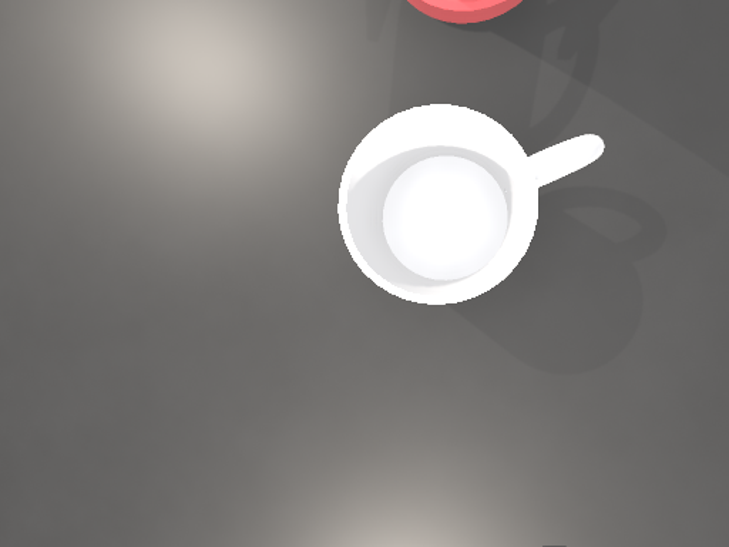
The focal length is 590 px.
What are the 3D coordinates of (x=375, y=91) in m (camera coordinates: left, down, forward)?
(-0.006, -0.100, 0.325)

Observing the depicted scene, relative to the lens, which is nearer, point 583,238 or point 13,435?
point 583,238

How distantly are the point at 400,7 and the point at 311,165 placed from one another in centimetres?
9.8

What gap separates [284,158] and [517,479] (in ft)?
0.722

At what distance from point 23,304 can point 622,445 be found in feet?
1.183

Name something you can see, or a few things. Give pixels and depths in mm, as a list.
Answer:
- mug (446, 201): 318 mm

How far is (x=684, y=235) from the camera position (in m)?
0.303

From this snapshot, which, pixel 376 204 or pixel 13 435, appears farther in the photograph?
pixel 13 435

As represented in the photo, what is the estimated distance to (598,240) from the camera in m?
0.310

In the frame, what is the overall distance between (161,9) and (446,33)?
166 millimetres

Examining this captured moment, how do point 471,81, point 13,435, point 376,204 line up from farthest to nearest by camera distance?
point 13,435 > point 471,81 > point 376,204

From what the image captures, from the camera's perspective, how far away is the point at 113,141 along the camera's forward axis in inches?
13.86

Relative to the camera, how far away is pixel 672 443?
308mm

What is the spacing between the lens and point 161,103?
0.346m

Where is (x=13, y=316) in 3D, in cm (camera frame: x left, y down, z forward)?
(21.9, 2.7, 36.8)

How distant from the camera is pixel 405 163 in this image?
30.1 centimetres

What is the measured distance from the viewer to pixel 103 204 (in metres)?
0.355

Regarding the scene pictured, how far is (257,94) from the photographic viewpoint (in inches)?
13.24
